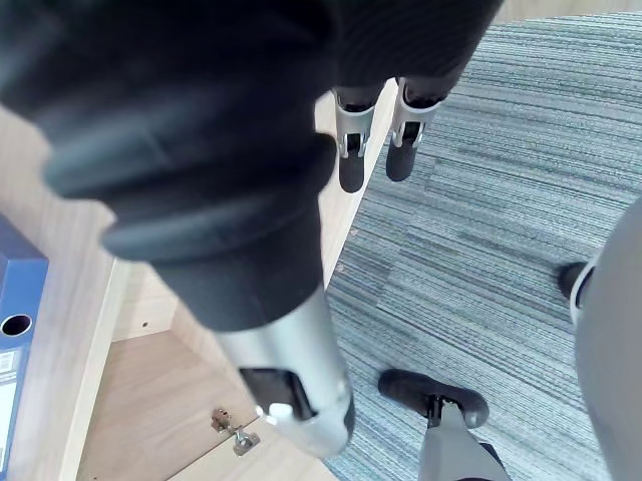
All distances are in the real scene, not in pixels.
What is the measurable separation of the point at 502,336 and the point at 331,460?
0.438 m

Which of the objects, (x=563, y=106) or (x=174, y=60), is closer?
(x=174, y=60)

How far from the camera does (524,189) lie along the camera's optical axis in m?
0.512

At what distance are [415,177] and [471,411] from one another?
0.432 m

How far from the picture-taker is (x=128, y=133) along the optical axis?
0.044 m

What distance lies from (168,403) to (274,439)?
21.2 centimetres

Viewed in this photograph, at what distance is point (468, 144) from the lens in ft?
1.815

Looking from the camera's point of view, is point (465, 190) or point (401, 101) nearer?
point (401, 101)

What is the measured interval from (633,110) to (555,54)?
5.98 inches

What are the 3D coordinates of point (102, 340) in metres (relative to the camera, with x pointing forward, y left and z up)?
(0.282, 0.195, -0.082)

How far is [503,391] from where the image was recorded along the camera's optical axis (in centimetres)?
51.3

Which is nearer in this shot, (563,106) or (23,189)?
(23,189)

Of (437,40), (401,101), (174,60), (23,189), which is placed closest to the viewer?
(174,60)

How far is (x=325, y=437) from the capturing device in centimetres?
8.0

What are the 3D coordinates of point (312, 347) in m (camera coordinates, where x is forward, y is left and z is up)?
(0.068, 0.000, -0.021)

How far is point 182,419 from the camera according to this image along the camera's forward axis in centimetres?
54.0

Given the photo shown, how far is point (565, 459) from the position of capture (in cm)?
47.1

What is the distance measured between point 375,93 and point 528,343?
1.787ft

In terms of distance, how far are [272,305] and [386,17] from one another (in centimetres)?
6.4

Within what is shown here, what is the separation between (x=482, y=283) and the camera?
53.3 cm

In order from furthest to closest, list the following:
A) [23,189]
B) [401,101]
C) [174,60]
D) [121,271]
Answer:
[23,189]
[121,271]
[401,101]
[174,60]

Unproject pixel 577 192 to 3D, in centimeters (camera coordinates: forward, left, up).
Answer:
(47.9, -42.1, 9.4)

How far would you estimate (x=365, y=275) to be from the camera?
0.634m
